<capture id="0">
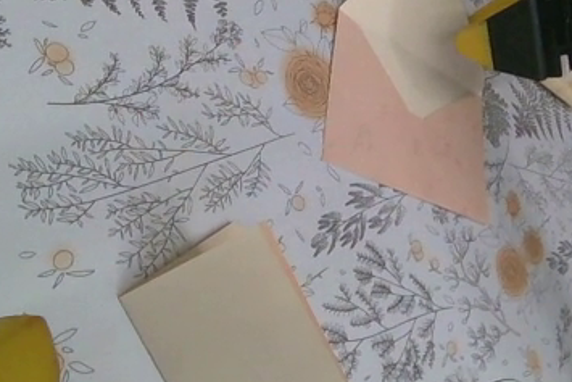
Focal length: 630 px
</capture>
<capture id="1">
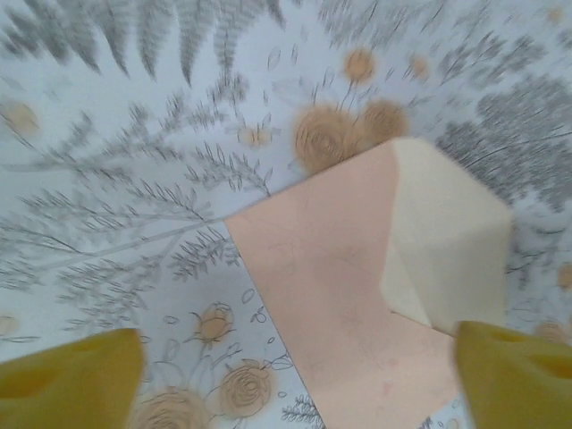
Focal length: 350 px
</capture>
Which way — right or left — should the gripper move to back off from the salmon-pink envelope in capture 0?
Left.

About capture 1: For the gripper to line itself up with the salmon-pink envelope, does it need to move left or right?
Right.

